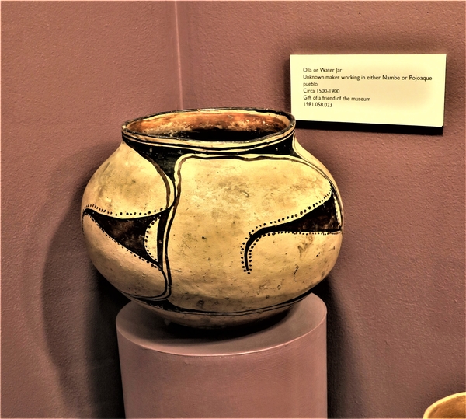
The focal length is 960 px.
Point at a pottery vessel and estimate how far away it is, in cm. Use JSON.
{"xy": [212, 215], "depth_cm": 91.4}
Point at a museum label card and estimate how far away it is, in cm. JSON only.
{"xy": [369, 89], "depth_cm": 108.0}
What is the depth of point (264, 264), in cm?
92.7
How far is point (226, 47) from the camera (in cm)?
117.8
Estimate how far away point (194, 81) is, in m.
1.22
